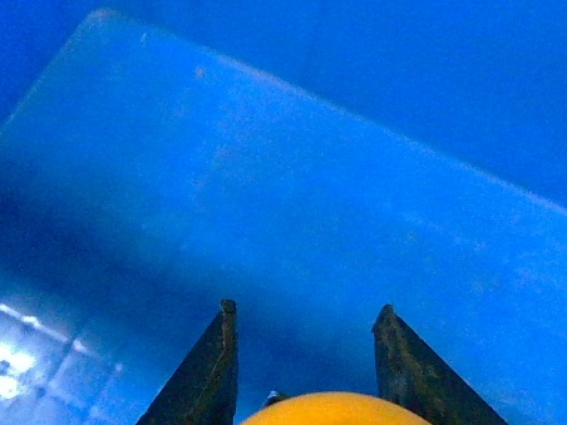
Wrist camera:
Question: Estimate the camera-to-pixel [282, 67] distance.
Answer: About 11.1 in

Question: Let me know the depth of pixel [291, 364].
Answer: About 8.4 in

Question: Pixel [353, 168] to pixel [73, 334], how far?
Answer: About 6.2 in

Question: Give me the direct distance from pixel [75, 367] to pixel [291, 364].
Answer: About 3.8 in

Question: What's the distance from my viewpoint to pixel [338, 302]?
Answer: About 9.3 in

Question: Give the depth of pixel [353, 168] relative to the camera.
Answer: About 10.2 in

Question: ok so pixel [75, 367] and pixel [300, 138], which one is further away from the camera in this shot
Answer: Pixel [300, 138]

